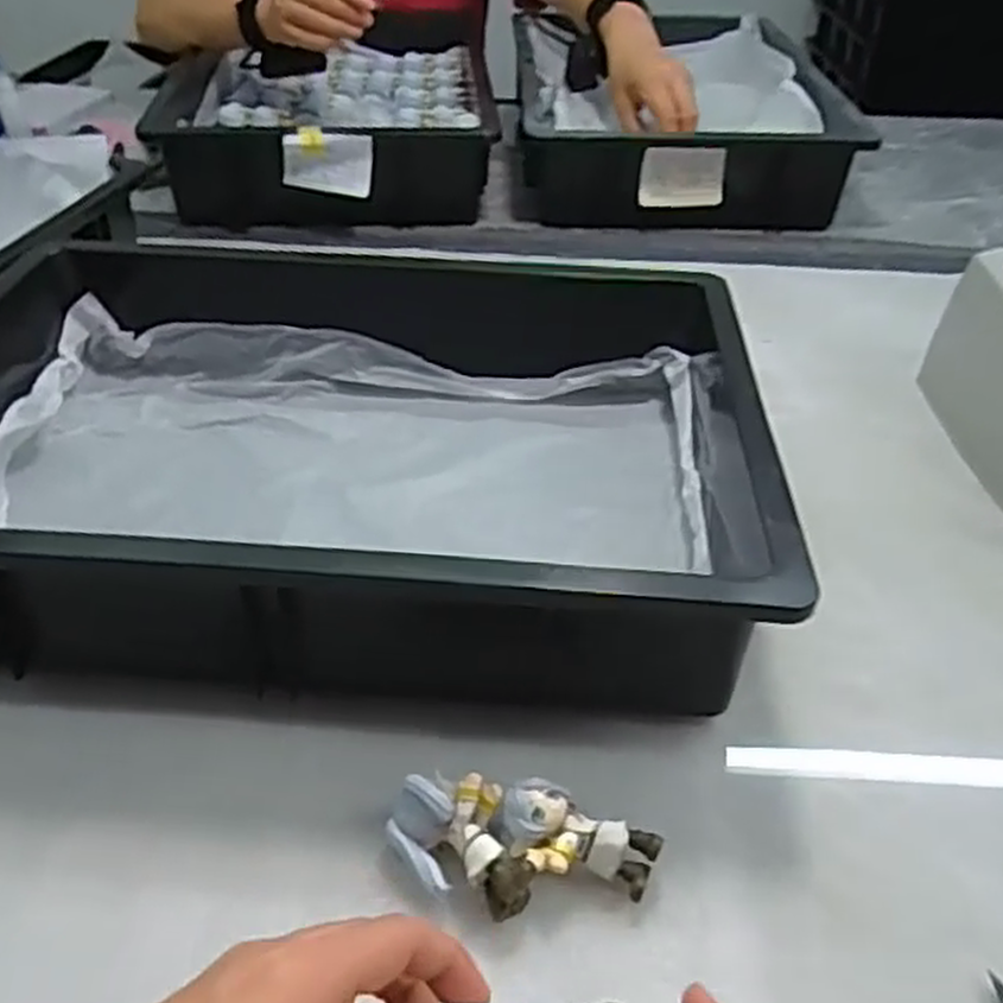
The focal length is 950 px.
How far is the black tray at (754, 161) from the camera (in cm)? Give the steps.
Edge pixels: (518, 131), (879, 136)
Actual size: about 37.2 cm
Size in the image = sqrt((879 - 518)^2 + (136 - 131)^2) = 361 px
Depth = focal length * actual size / size in the image = 950 * 37.2 / 361 = 97.9 cm
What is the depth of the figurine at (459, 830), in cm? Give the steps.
Edge pixels: (415, 774), (498, 921)
Actual size: about 6.5 cm
Size in the image = sqrt((498 - 415)^2 + (921 - 774)^2) = 169 px
Depth = focal length * actual size / size in the image = 950 * 6.5 / 169 = 36.5 cm
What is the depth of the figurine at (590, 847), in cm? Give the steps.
Edge pixels: (499, 810), (650, 874)
Actual size: about 6.4 cm
Size in the image = sqrt((650 - 499)^2 + (874 - 810)^2) = 164 px
Depth = focal length * actual size / size in the image = 950 * 6.4 / 164 = 37.1 cm
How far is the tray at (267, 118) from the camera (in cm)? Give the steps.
Edge pixels: (138, 136), (500, 129)
Actual size: about 37.1 cm
Size in the image = sqrt((500 - 138)^2 + (136 - 129)^2) = 362 px
Depth = focal length * actual size / size in the image = 950 * 37.1 / 362 = 97.4 cm
